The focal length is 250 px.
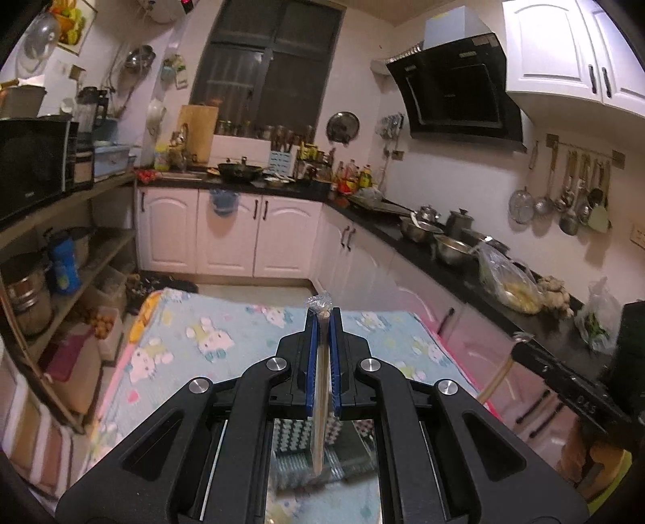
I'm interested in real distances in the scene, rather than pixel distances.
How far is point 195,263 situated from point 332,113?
5.331ft

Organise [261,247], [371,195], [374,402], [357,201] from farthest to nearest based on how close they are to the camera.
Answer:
[371,195] > [261,247] > [357,201] > [374,402]

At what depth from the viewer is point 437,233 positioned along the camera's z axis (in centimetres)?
87.8

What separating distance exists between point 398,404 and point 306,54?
2460 millimetres

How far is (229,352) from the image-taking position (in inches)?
17.96

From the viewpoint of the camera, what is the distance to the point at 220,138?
5.557 feet

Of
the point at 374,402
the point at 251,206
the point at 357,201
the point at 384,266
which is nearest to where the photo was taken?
the point at 374,402

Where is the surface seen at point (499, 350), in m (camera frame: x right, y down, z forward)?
(0.457, 0.239, 0.487)

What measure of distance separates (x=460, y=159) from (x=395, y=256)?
0.812 metres

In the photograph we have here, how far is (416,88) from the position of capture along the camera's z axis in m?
1.201

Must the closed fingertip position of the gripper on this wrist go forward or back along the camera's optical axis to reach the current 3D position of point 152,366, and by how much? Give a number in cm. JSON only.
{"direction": "forward", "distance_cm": 22.4}

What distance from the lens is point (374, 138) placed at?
201.6 centimetres

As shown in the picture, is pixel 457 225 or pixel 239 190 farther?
pixel 239 190

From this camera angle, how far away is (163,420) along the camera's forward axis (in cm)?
4.8

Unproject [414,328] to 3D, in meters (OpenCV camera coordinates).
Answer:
(0.273, 0.211, 0.681)

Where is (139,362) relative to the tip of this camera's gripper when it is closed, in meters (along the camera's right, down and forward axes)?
(-0.348, 0.166, 0.218)

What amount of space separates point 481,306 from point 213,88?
2339 millimetres

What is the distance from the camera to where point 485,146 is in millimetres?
1028

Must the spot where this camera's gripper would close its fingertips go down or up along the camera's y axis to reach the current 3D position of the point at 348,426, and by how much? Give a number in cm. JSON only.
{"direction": "down", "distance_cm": 18.6}

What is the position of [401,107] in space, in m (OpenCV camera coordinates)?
(0.654, -1.228, 1.700)

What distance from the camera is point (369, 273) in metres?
1.111

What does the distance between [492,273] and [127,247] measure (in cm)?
181.4

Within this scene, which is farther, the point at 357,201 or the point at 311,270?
the point at 311,270

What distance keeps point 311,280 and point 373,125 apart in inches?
58.20

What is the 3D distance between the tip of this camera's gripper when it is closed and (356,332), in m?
0.520

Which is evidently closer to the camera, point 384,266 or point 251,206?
point 384,266

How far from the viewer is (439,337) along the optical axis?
0.651m
